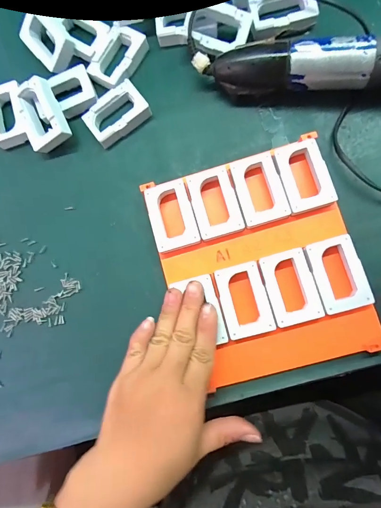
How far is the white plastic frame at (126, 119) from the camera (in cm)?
31.5
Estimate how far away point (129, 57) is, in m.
0.314
